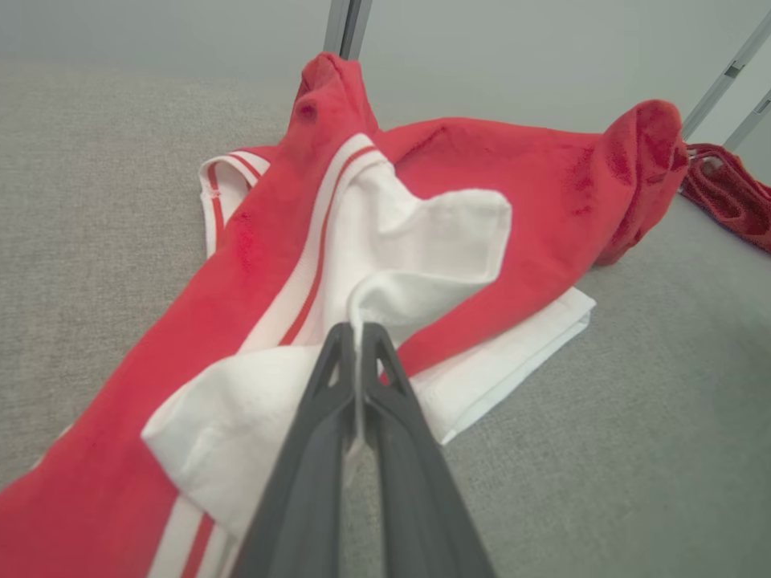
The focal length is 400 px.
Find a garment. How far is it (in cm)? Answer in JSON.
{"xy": [761, 211], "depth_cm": 36.5}
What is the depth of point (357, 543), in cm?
12.3
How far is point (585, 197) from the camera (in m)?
0.22
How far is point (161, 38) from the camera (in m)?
0.54
